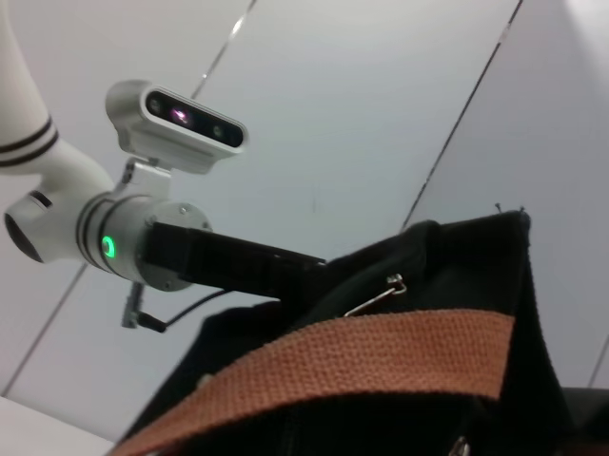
point (122, 37) camera distance	75.1 cm
point (548, 139) observed depth	86.2 cm
depth at point (591, 349)	69.8 cm
range delta point (241, 166) minus point (129, 113)	51.8 cm
